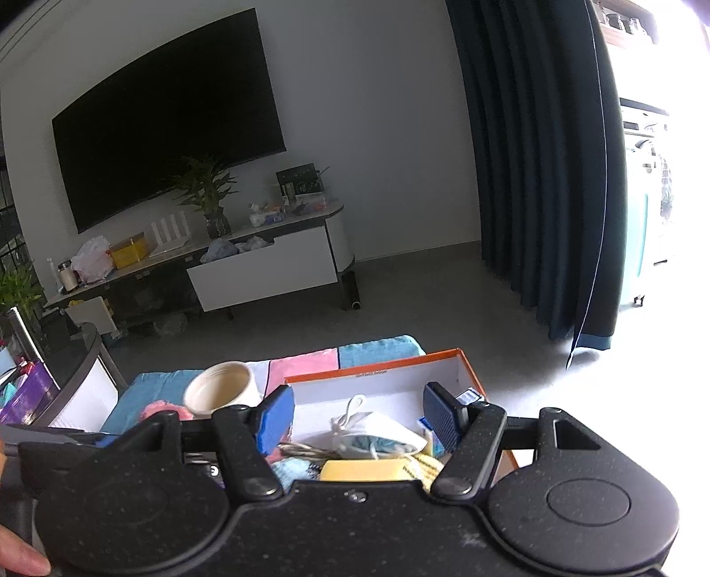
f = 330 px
Operator: Q: distance between point column 521, row 289 and point column 552, row 413? Use feet.
Robot: 4.3
Operator: For the log: distance between point column 404, row 194 and point column 114, row 139? Use feet.
Robot: 5.2
Operator: Point column 346, row 29 is how far from the camera? Use feet.
Robot: 3.7
Operator: distance from camera to point column 404, row 194? Use feet.
Robot: 5.2
Operator: How long would a straight line from point column 205, row 185 to point column 197, row 160 be? Use feet.
Robot: 0.4
